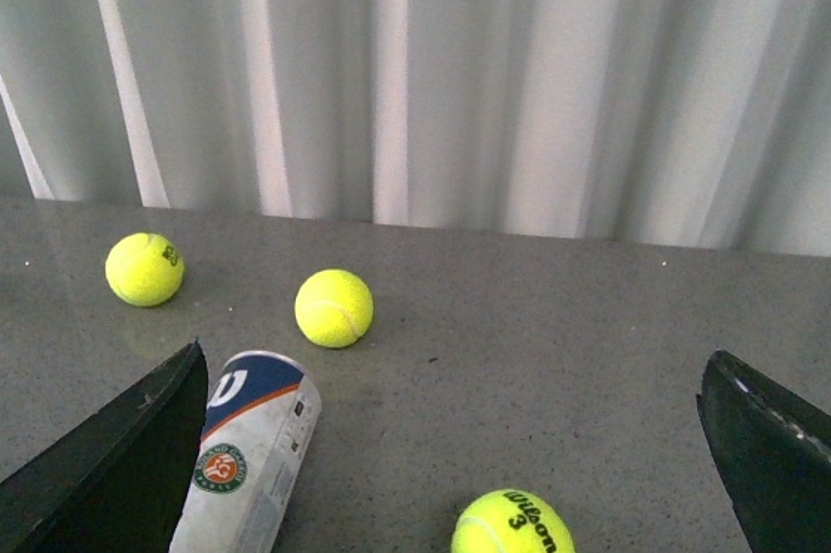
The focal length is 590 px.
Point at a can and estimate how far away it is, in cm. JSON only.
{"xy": [265, 406], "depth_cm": 37.0}
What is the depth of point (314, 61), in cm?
63.5
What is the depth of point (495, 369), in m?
0.50
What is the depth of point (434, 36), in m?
0.60
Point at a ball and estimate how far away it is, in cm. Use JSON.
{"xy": [509, 535], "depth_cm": 30.3}
